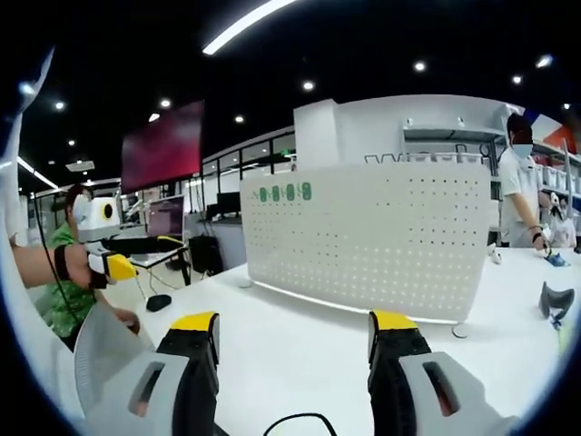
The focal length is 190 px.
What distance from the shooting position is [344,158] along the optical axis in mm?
2774

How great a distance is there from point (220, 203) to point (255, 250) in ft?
8.376

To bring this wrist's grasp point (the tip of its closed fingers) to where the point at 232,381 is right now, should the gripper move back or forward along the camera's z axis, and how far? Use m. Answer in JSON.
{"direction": "forward", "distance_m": 0.118}

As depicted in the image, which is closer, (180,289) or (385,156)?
(180,289)

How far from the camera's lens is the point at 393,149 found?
2.338m

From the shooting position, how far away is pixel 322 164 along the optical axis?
2.721m

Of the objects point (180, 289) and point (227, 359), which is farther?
point (180, 289)

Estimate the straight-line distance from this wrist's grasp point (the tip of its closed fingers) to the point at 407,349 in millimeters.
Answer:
83

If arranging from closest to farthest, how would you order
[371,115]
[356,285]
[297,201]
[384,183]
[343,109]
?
[384,183] < [356,285] < [297,201] < [371,115] < [343,109]

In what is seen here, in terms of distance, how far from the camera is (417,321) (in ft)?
1.176

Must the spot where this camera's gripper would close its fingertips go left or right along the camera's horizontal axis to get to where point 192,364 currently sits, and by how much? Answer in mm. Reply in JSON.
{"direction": "left", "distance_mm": 50}

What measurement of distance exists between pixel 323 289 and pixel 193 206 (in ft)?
20.081

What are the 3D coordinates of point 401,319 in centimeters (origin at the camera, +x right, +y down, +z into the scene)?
(5.4, 4.7, 7.7)

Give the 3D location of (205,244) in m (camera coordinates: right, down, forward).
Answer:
(-1.265, 0.284, 2.545)

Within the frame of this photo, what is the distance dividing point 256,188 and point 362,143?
2567 mm

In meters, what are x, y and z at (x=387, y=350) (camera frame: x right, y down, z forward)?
(0.035, 0.046, 0.054)

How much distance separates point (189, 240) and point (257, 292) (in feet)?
8.313

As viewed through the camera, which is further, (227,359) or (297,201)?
(297,201)

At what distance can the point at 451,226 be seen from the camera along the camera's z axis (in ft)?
0.980

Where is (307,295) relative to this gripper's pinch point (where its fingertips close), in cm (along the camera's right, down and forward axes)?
(2.9, 15.6, 41.8)

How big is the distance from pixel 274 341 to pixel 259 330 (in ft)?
0.188

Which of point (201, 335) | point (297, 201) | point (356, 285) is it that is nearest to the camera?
point (201, 335)

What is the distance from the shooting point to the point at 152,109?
7.315 feet

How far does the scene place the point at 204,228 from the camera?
2.812 m

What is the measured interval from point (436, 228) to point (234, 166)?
513.2cm

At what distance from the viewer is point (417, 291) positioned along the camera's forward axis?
360 mm

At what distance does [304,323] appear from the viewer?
0.430m
